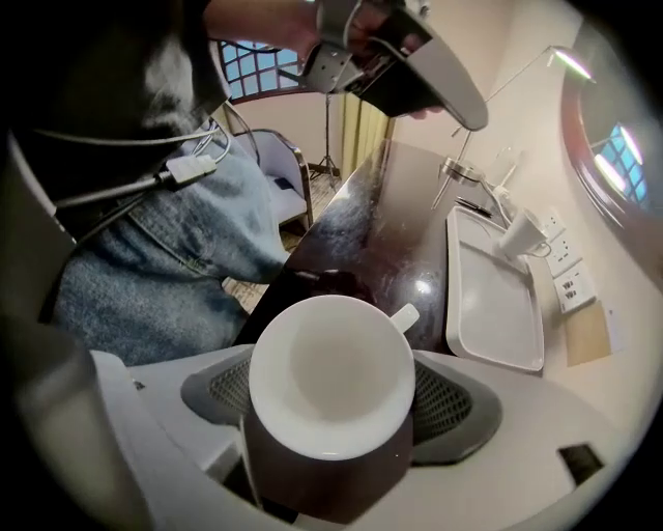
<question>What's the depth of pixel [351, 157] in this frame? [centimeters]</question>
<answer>130.4</answer>
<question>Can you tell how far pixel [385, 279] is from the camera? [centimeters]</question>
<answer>22.4</answer>
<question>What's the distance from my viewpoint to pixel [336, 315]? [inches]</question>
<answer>4.0</answer>
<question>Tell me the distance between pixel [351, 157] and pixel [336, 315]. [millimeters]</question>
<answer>1645</answer>
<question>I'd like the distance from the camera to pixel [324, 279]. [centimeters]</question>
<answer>22.2</answer>
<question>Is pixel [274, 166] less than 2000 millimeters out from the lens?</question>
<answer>Yep.</answer>
